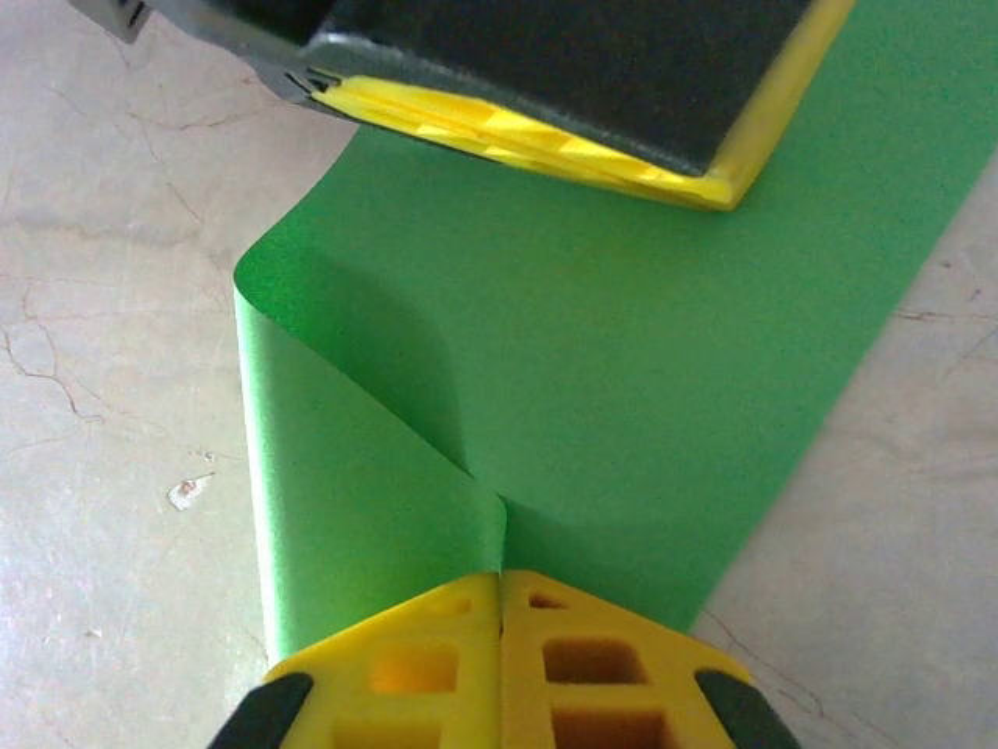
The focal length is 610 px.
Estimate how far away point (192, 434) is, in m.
0.123
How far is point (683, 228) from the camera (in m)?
0.098
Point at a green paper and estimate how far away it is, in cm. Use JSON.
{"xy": [629, 362], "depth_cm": 9.7}
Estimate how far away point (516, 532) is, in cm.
9.6
